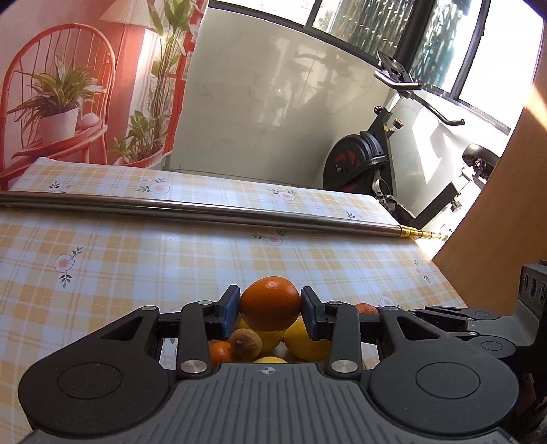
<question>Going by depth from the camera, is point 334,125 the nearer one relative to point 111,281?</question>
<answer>No.</answer>
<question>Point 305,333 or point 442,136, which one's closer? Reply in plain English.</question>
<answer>Weighing point 442,136 against point 305,333 for camera distance, the nearer is point 305,333.</answer>
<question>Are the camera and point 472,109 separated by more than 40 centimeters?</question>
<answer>Yes.</answer>
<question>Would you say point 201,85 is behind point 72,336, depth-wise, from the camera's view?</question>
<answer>Yes.</answer>
